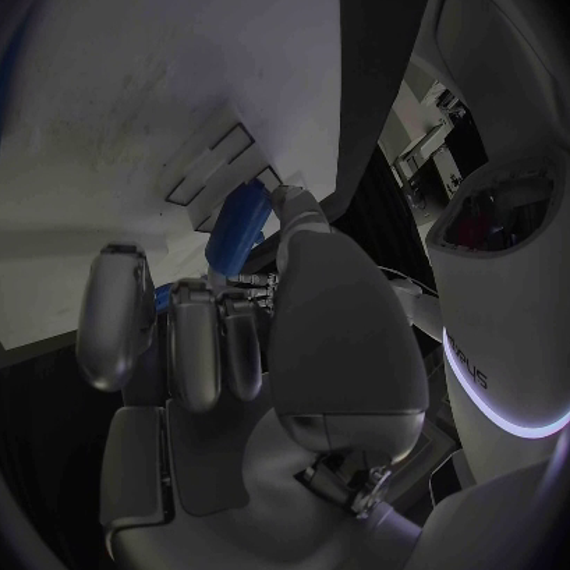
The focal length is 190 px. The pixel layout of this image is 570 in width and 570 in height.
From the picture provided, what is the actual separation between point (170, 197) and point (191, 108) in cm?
4.2

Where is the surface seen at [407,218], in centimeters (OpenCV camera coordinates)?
(87.1, -35.5, 114.5)

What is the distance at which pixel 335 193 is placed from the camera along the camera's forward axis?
1.149 feet

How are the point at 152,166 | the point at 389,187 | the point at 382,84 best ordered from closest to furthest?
1. the point at 152,166
2. the point at 382,84
3. the point at 389,187

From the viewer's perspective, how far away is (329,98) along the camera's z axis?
10.6cm

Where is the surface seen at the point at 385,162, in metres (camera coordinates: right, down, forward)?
(0.732, -0.674, 1.128)

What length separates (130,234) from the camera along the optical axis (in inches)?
4.18

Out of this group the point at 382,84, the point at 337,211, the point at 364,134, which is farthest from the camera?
the point at 337,211

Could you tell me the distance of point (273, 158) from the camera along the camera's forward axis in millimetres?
138

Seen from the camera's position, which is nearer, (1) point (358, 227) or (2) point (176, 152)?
(2) point (176, 152)

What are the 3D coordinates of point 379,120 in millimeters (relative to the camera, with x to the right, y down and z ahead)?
(116, -149, 172)

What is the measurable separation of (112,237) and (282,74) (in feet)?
0.449

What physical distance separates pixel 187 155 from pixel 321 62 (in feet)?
0.285

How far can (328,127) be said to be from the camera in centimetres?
13.8

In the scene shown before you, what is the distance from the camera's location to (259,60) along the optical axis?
6.0cm

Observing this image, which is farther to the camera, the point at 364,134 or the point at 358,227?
the point at 358,227

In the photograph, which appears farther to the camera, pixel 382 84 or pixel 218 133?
pixel 382 84

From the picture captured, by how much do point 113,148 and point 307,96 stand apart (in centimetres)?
11.2

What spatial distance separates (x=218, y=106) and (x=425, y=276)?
4.817ft

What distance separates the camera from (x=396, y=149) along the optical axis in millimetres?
1075

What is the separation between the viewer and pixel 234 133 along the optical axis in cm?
7.8

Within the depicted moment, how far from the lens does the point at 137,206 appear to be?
9.0 centimetres

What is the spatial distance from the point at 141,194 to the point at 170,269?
14.1 centimetres
